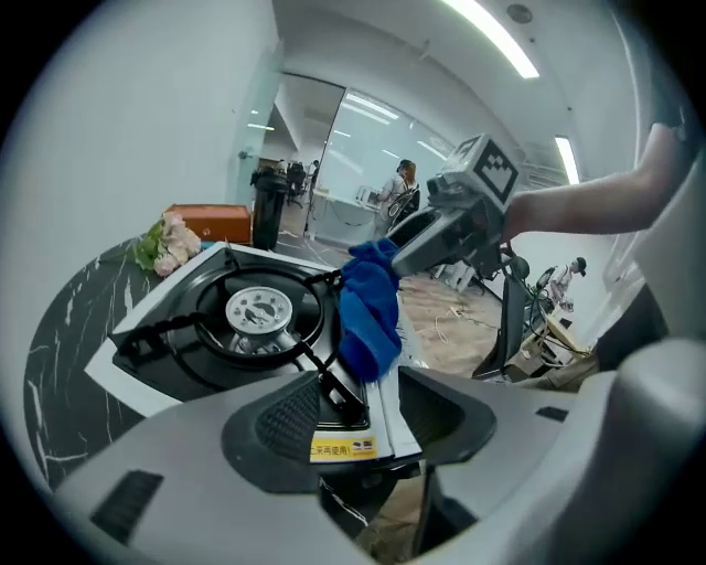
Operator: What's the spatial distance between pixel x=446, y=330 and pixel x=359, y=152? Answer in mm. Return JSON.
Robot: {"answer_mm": 2788}
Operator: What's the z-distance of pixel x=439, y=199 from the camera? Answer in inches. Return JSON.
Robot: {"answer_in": 7.2}
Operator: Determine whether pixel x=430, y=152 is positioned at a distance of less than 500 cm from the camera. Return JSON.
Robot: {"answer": true}
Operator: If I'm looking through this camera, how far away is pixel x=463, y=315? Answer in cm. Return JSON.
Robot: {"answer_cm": 217.3}
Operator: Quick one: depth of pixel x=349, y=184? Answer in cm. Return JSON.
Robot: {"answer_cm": 240.6}
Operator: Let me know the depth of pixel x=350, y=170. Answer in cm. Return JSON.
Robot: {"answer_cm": 230.2}
